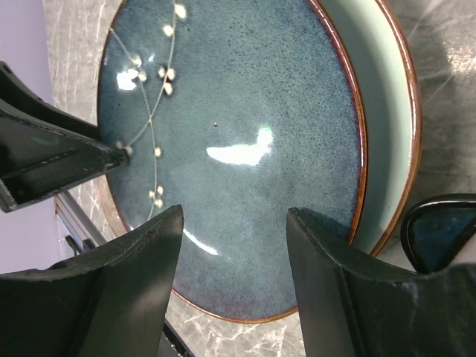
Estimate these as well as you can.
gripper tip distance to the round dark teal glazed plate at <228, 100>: 6.9 centimetres.
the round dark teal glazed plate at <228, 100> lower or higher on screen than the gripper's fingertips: Higher.
